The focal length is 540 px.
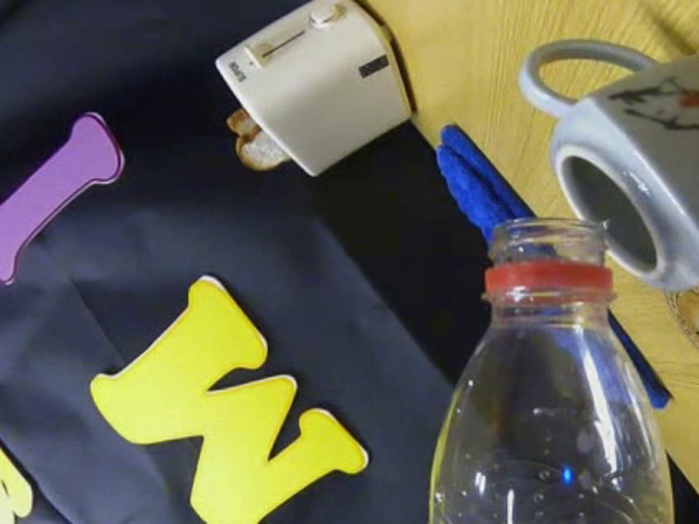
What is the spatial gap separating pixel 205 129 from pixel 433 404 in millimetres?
519

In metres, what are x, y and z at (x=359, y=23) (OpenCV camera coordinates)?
(-0.013, -0.255, 0.458)

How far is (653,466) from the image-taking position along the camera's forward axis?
0.265ft

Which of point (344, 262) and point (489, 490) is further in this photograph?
point (344, 262)

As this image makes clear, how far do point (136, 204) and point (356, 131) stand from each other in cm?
36.6

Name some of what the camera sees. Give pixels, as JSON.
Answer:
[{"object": "open teapot", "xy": [683, 182]}]

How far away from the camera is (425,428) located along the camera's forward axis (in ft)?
2.013

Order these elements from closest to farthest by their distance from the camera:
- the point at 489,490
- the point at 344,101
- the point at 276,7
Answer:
the point at 489,490 → the point at 344,101 → the point at 276,7

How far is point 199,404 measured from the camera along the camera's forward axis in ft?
2.241

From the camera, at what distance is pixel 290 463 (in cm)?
65.2

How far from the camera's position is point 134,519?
28.44 inches

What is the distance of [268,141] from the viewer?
68.5 centimetres

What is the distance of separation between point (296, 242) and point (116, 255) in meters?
0.288

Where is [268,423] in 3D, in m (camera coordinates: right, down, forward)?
(-0.117, 0.229, 0.658)

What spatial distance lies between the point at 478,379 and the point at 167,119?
0.719 m

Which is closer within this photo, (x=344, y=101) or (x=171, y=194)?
(x=344, y=101)

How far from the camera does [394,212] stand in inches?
25.67

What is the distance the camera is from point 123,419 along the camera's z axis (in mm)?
717
